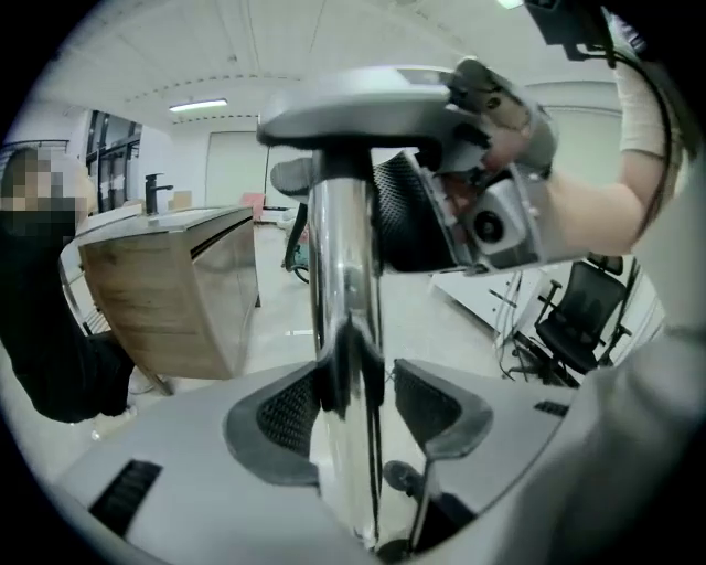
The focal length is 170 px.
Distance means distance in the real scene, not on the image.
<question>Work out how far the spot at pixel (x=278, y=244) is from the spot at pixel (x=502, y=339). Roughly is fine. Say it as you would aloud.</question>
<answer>three hundred twenty-nine centimetres</answer>
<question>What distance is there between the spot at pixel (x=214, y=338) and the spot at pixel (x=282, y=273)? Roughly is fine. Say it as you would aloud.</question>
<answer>one hundred forty-six centimetres</answer>
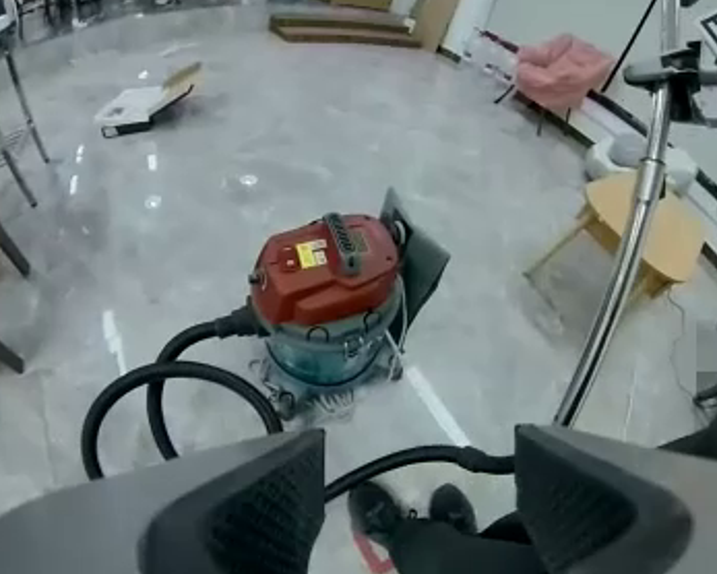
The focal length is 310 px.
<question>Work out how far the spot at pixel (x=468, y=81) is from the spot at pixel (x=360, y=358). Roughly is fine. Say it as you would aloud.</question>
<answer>three hundred forty centimetres</answer>
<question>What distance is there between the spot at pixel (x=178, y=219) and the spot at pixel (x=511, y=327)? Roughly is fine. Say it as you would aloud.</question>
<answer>one hundred thirty-five centimetres</answer>
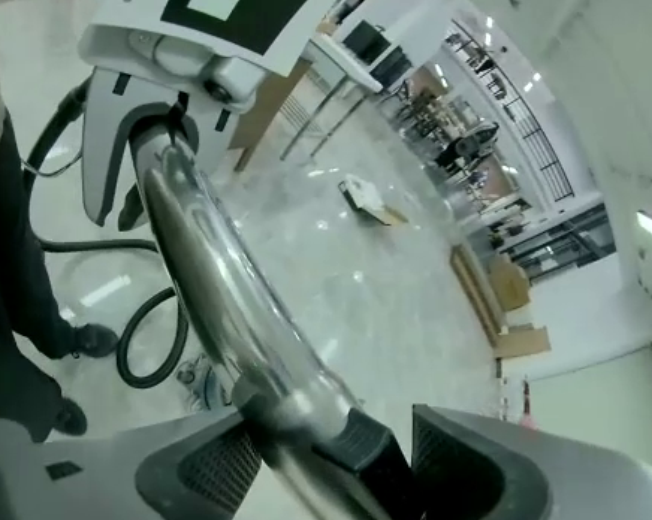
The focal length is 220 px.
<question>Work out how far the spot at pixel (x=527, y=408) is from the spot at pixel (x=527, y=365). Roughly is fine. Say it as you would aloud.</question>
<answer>eighty-one centimetres</answer>
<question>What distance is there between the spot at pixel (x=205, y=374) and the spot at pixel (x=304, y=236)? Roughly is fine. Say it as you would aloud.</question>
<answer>ninety-eight centimetres</answer>
